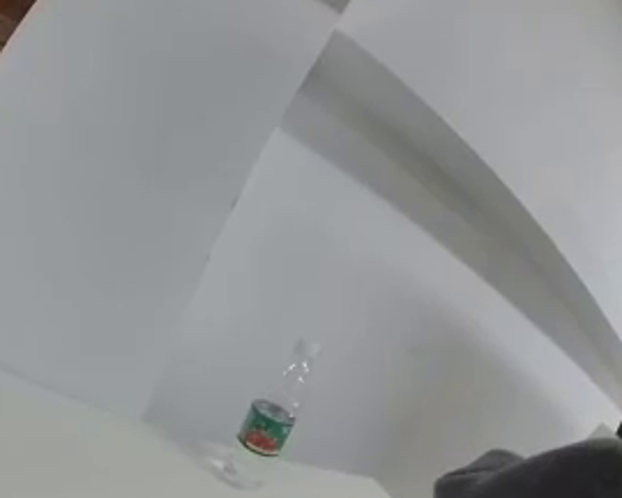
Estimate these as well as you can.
Prompt: Quick one: the cloth located at column 540, row 489 or the spot at column 226, row 321, which is farther out from the camera?
Response: The spot at column 226, row 321 is farther.

Prompt: closer one? the spot at column 187, row 360 / the spot at column 378, row 390
Response: The spot at column 187, row 360, it seems.

Prompt: How far from the cloth located at column 540, row 489 is the spot at column 378, row 390? Roughly is fine.
Response: Just about 77 cm.

Prompt: The spot at column 298, row 213 is further than the spot at column 79, row 93 by how much? Roughly is fine.
Response: Roughly 31 cm.

Prompt: Determine whether the spot at column 252, row 485 is located at a distance greater than 80 cm from the camera. (Y/N)
Response: N

Prompt: Camera distance of the spot at column 3, row 284? Roughly is fine.
Response: Somewhere near 37 cm.

